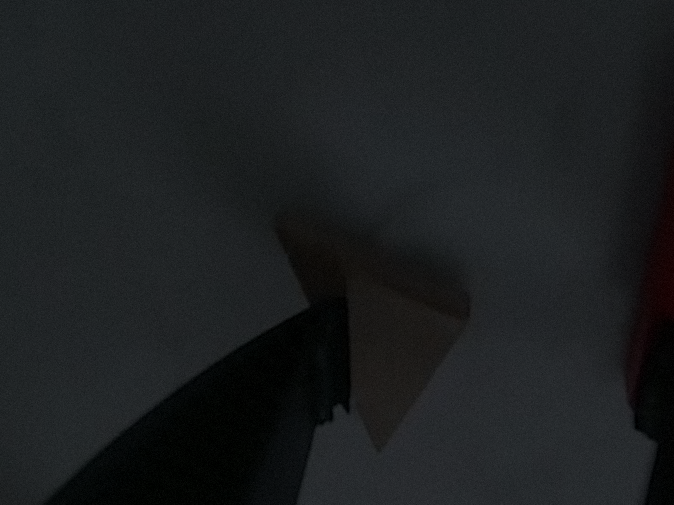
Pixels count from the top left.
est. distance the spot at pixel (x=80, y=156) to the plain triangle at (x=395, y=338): 5.9 cm
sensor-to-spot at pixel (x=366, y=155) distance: 11.6 cm
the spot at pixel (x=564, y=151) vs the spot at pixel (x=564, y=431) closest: the spot at pixel (x=564, y=151)
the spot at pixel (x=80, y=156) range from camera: 12.6 cm
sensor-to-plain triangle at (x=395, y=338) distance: 12.6 cm
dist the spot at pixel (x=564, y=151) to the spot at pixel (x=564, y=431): 5.6 cm
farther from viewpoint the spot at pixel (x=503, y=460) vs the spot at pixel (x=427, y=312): the spot at pixel (x=503, y=460)
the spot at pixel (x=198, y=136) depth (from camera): 12.0 cm
